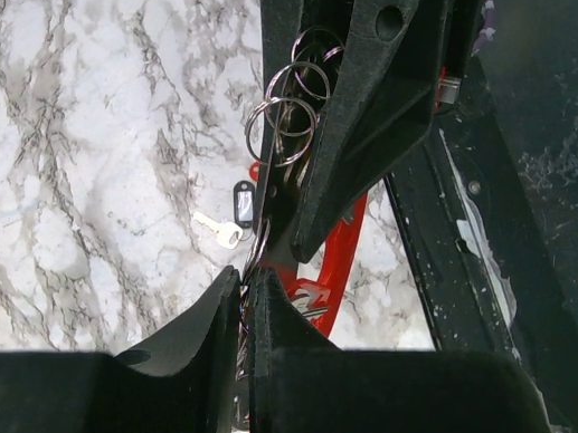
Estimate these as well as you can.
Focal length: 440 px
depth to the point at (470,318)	16.3 inches
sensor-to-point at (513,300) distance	16.4 inches
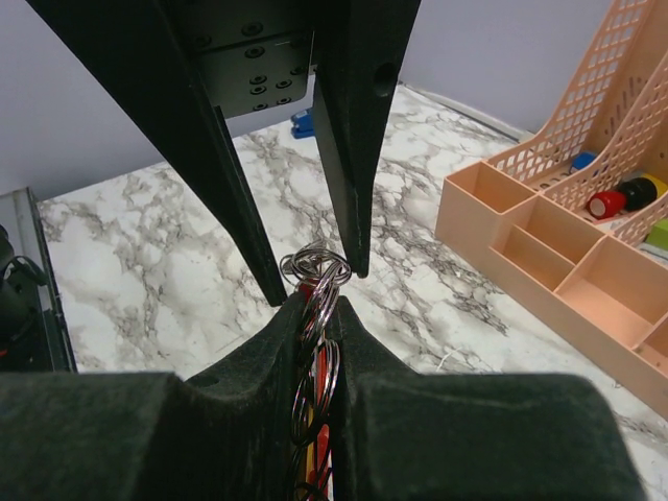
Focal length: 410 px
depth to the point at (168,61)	3.5 inches
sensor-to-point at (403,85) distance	35.6 inches
